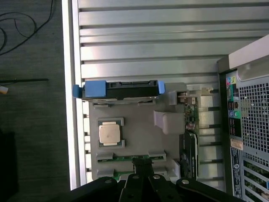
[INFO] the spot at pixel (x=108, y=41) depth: 0.374 meters
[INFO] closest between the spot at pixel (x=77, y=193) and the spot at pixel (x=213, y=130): the spot at pixel (x=77, y=193)
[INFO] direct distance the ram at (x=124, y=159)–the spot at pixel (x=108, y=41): 0.260 meters
